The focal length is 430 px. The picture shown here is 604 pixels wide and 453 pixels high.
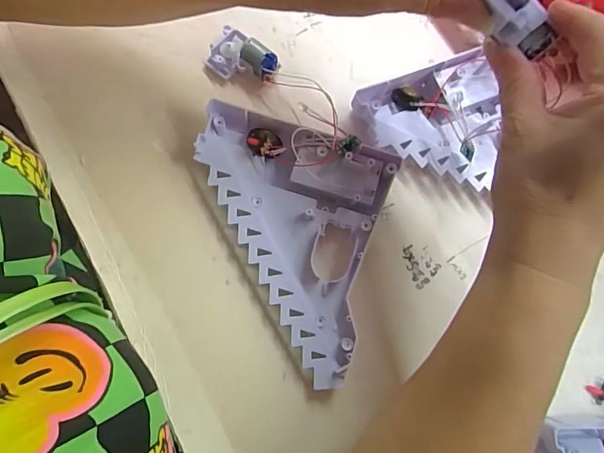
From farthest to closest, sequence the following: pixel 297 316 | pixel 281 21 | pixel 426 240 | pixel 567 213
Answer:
pixel 281 21
pixel 426 240
pixel 297 316
pixel 567 213

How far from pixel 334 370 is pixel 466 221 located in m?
0.146

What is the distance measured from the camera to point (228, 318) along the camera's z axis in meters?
0.282

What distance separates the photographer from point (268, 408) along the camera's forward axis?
0.271 metres

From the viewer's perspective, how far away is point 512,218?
7.79 inches

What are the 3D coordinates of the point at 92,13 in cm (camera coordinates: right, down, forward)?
(-12.7, -12.9, 25.9)

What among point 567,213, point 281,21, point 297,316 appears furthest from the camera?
point 281,21

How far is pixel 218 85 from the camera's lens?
323 millimetres

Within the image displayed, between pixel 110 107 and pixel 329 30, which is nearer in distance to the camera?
pixel 110 107

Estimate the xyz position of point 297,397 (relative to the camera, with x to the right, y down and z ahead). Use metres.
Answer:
(-0.003, 0.109, 0.273)

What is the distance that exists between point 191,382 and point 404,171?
21.0cm

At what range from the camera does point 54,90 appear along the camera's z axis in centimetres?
31.3

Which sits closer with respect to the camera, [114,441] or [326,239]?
[114,441]

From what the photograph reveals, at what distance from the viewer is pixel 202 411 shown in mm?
266

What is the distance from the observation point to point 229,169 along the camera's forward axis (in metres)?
0.290

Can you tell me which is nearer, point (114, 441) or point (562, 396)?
point (114, 441)

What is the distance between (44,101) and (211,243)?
0.534 ft

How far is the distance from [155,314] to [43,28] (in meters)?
0.230

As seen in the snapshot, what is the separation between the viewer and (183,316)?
0.279 metres

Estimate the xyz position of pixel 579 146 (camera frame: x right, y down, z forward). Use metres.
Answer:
(0.117, -0.034, 0.180)

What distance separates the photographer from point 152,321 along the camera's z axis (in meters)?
0.276

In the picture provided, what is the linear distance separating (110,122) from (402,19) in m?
0.246

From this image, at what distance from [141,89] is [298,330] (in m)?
0.209
